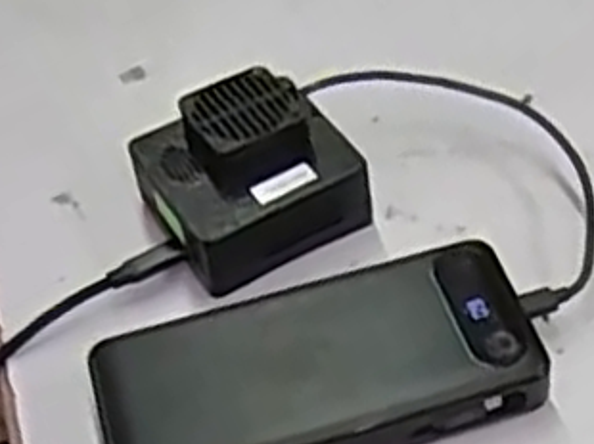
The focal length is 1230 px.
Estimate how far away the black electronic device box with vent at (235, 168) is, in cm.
50.9
